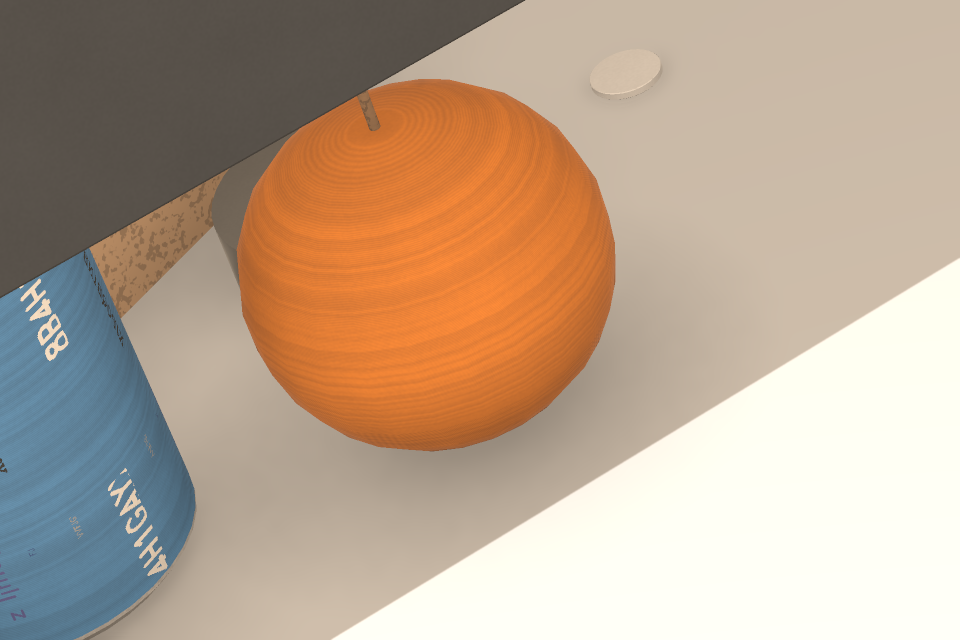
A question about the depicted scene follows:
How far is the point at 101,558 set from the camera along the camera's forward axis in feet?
2.64

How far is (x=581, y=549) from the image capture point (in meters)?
0.79

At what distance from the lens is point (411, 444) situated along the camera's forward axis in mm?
809

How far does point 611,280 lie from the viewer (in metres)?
0.81

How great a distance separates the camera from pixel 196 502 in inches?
33.21

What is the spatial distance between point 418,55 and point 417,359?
0.12 m

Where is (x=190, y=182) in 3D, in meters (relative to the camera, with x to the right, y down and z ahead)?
(-0.052, -0.025, 0.672)

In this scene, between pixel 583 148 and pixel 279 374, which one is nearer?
pixel 279 374

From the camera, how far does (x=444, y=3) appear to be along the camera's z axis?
2.235 feet

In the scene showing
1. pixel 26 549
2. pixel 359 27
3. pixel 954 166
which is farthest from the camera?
pixel 954 166

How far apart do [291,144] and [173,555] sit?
0.308 feet

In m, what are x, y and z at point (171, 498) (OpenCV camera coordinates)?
(-0.068, 0.039, 0.820)

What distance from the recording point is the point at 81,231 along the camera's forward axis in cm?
66.5

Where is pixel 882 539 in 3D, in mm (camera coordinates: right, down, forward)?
(83, 45, 769)

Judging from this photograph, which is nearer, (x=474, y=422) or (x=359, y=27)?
(x=359, y=27)

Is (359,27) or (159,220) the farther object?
(159,220)

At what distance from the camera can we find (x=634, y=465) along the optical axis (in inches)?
31.88

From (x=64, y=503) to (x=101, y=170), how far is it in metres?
0.15

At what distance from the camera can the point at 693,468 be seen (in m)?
0.80

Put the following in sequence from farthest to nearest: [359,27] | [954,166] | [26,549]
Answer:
1. [954,166]
2. [26,549]
3. [359,27]

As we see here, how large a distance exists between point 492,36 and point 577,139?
59 mm

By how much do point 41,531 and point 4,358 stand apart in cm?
4.4

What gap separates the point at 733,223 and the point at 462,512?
104mm
